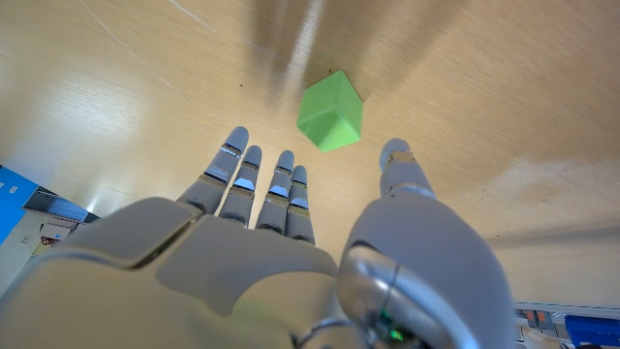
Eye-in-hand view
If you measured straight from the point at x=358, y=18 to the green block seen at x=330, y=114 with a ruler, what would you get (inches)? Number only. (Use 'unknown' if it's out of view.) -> 2.4
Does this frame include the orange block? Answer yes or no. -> No
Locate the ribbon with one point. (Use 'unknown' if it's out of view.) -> unknown
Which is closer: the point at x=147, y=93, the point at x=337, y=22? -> point at x=337, y=22
